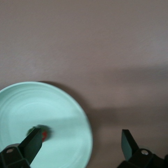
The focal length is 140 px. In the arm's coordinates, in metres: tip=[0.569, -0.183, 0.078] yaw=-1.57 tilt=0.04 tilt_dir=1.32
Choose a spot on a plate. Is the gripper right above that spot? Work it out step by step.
Plate: at (61, 115)
Where the gripper would land: (85, 120)
Error right in the picture: about -0.044 m
Error up in the picture: about 0.003 m
Picture right, in the arm's axes = (cos(yaw), sin(yaw)) = (cos(-1.57), sin(-1.57)) = (0.001, -1.000)
Picture up, in the arm's axes = (-sin(yaw), cos(yaw)) = (1.000, 0.001)
Move = error right * picture right + error up * picture up = -0.044 * (0.001, -1.000) + 0.003 * (1.000, 0.001) = (0.003, 0.044) m
Target = tip + move = (0.569, -0.183) + (0.003, 0.044) = (0.572, -0.139) m
Length of the move = sqrt(0.003^2 + 0.044^2) = 0.044 m
Lined up (within 0.02 m)? 0.044 >= 0.02, so no
